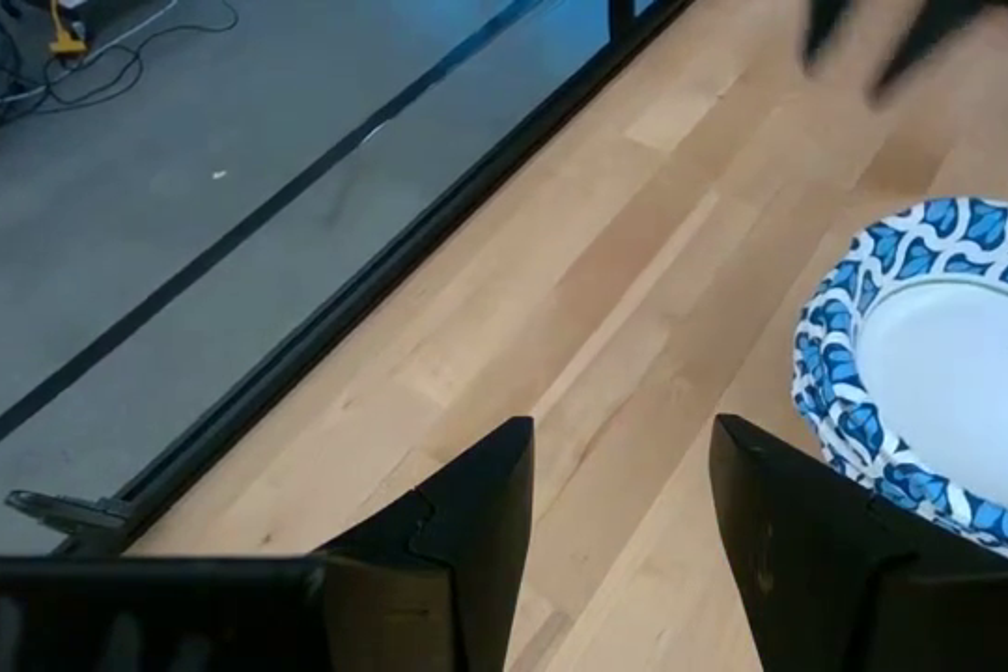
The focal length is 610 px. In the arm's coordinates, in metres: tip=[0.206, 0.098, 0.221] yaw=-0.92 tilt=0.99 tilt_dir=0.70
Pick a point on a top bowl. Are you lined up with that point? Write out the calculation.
Top bowl: pixel (979, 344)
Where the gripper would land if it went straight down: (626, 661)
Error right in the picture: about 0.196 m
Error up in the picture: about 0.141 m
Picture right, in the arm's axes = (cos(yaw), sin(yaw)) = (cos(-0.92), sin(-0.92)) = (0.606, -0.796)
Picture up, in the arm's axes = (-sin(yaw), cos(yaw)) = (0.796, 0.606)
Move = error right * picture right + error up * picture up = 0.196 * (0.606, -0.796) + 0.141 * (0.796, 0.606) = (0.231, -0.071) m
New position = tip + move = (0.206, 0.098) + (0.231, -0.071) = (0.437, 0.027) m
Distance to move = sqrt(0.231^2 + (-0.071)^2) = 0.242 m
Lined up (within 0.02 m)? 0.242 >= 0.02, so no
